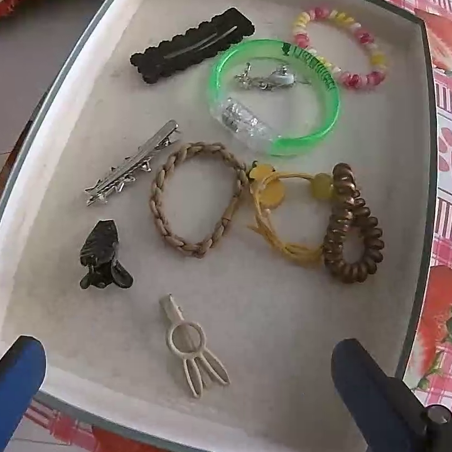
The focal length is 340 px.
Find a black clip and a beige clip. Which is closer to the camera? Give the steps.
Black clip: at (192, 44), depth ≈ 19.2 cm
Beige clip: at (192, 350), depth ≈ 16.7 cm
Comparison: 16.7 < 19.2
Closer: beige clip
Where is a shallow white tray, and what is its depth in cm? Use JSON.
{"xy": [424, 172], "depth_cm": 15.6}
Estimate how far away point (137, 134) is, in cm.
18.8
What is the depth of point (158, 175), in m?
0.179
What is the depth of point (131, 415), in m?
0.150
